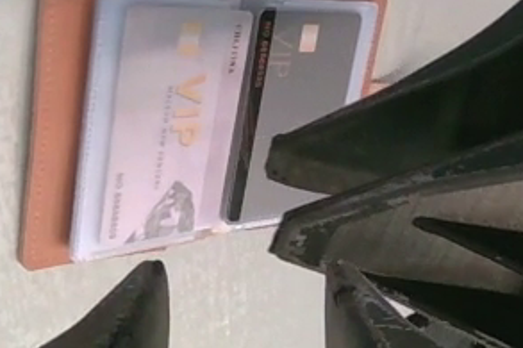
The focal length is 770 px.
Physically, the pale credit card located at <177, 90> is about 3.5 in in length.
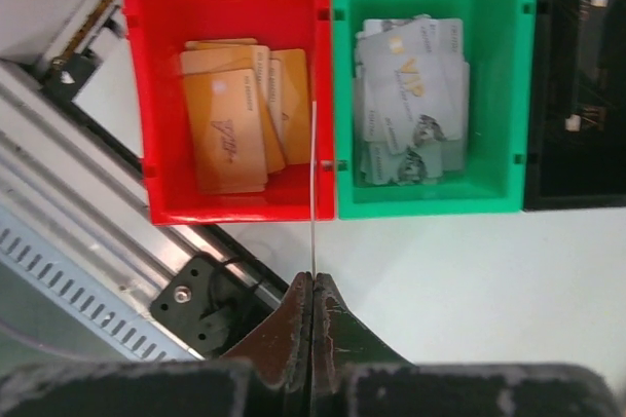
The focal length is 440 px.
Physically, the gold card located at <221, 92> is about 3.4 in in length.
